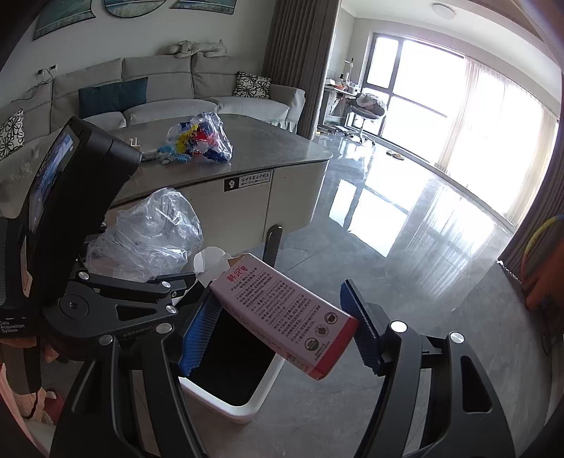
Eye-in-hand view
Compare the depth of point (401, 128) and point (327, 59); which is closer to the camera?
Answer: point (327, 59)
I'm wondering how far the sofa at pixel (176, 95) is from point (402, 152). (in m)
Answer: 3.39
What's farther from the viewpoint: the sofa at pixel (176, 95) or point (449, 174)?
Answer: point (449, 174)
Point (111, 306) is how far from point (327, 59)? (in m)
Answer: 2.49
I want to know how far point (269, 133) is from the camera. (in m)
Answer: 0.69
Compute the norm of the vector from point (383, 195) to point (269, 133). (in m)
Answer: 1.18
Taking depth into account, what's the distance between point (401, 128) and point (449, 174)? (in m)
Answer: 1.15
Judging by depth only, is point (402, 152) nearer to the viewer than point (111, 306)?
Answer: No.
